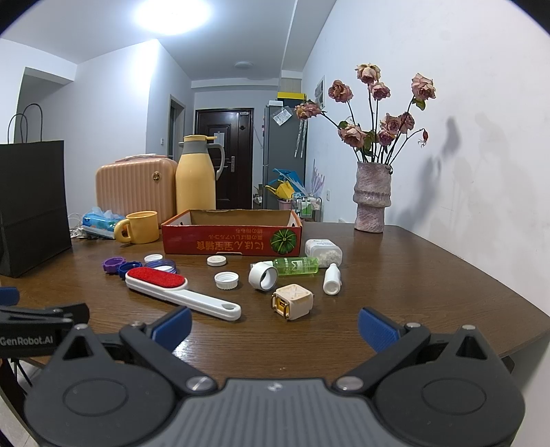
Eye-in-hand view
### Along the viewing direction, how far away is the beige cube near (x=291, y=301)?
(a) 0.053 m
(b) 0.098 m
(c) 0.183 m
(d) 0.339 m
(d)

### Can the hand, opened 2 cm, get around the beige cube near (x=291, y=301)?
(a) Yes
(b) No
(b)

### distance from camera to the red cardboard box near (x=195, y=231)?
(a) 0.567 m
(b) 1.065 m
(a)

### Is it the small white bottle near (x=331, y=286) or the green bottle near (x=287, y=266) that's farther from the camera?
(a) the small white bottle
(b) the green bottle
(b)

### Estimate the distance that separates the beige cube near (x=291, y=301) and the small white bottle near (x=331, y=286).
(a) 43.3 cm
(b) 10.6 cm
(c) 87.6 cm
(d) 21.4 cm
(b)

